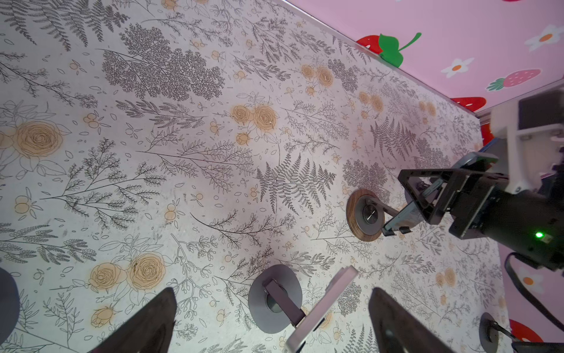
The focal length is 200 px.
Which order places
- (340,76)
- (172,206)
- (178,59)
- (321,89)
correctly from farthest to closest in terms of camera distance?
(340,76)
(321,89)
(178,59)
(172,206)

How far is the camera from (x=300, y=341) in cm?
12.1

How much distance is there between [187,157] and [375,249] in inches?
14.52

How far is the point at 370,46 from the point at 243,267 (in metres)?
0.568

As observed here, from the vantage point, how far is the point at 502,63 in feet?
1.670

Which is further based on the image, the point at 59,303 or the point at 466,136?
the point at 466,136

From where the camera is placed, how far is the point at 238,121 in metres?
0.317

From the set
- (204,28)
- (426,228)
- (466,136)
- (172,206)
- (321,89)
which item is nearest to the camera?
(172,206)

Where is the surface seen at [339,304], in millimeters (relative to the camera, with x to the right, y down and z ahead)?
(111, 188, 334)

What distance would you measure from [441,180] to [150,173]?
37.0 centimetres

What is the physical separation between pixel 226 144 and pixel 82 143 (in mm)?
170

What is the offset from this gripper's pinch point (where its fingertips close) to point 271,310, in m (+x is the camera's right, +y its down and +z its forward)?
(-0.003, 0.119, 0.194)

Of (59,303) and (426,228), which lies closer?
(59,303)

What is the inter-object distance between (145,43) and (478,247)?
84.1cm

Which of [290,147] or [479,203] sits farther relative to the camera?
[290,147]

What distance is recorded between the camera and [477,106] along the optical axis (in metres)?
0.653

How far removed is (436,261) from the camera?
1.473 feet

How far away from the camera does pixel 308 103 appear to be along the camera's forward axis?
37.9cm

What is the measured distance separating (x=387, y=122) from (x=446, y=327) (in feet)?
1.435

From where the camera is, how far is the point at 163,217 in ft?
0.837

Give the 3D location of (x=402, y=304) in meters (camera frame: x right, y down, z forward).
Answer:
(0.254, 0.218, 0.388)

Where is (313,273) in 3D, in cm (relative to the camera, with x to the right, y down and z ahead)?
(6.5, 13.5, 32.4)

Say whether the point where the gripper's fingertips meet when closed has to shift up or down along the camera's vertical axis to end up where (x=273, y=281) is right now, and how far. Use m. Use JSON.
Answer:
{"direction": "down", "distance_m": 0.079}

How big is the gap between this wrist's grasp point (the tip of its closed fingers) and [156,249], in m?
0.213

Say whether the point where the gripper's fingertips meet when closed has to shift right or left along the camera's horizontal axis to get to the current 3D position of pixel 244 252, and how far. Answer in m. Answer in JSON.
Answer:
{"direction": "left", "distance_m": 0.042}

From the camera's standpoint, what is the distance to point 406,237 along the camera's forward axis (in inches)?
16.66

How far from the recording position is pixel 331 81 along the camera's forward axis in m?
0.413
